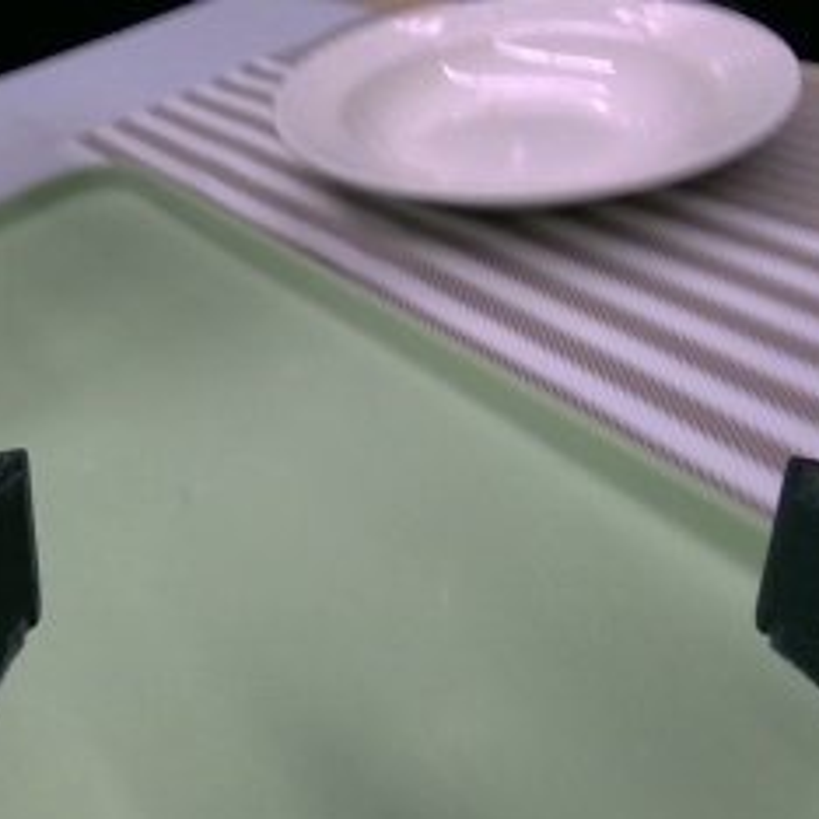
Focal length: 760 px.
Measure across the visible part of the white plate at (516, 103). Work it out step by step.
True size ≈ 19.9 cm
Edge pixels: (278, 103), (792, 103)
Size in the image = 792 - 278 = 514 px
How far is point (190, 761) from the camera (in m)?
0.17
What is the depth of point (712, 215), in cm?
28.9
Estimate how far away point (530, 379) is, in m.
0.24
